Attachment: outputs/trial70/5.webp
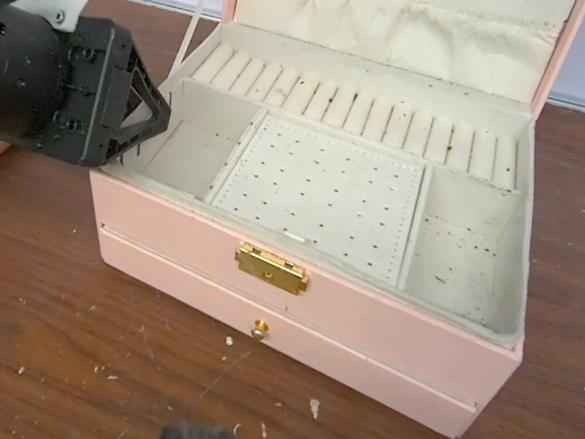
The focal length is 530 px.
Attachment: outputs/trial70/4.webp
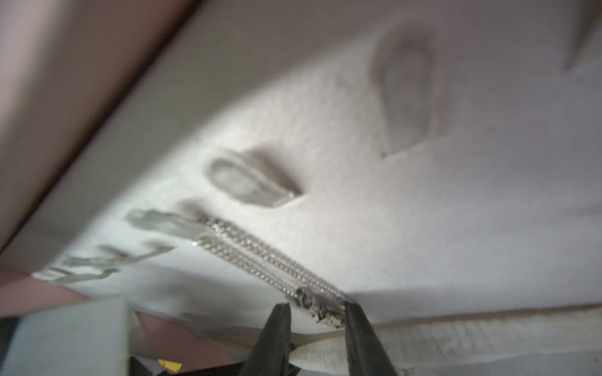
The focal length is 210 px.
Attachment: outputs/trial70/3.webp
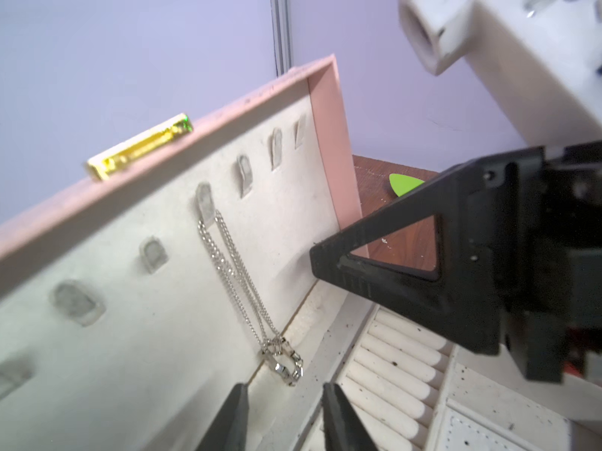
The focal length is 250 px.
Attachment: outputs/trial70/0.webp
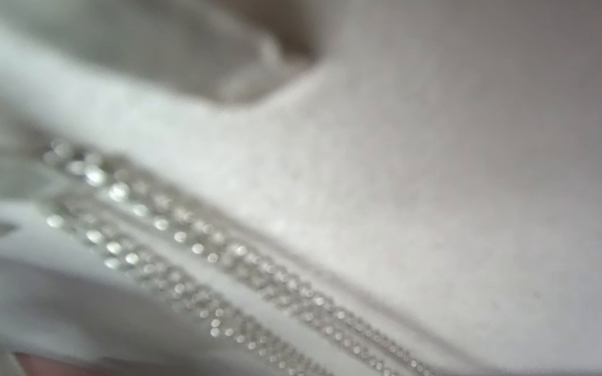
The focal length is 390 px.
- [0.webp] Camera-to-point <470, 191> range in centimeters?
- Around 4.5 cm.
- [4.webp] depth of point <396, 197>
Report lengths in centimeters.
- Around 5.1 cm.
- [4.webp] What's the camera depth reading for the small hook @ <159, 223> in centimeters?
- Around 6.9 cm.
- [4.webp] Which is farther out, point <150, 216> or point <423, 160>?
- Point <150, 216>.
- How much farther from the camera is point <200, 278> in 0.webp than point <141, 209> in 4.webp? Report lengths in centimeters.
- 2.4 cm.
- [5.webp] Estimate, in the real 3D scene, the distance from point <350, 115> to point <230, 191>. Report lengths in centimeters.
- Around 13.1 cm.
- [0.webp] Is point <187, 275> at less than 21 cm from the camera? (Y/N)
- Y.
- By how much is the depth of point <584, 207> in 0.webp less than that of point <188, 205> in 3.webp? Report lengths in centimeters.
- 5.7 cm.
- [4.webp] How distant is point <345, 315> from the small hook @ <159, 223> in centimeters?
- Around 7.8 cm.
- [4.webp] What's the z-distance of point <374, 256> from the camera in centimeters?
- Around 7.0 cm.
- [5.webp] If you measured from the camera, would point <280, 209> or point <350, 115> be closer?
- Point <280, 209>.
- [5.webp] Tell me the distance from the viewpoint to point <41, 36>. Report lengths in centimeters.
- Around 21.5 cm.
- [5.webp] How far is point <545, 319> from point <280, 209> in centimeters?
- Around 20.1 cm.
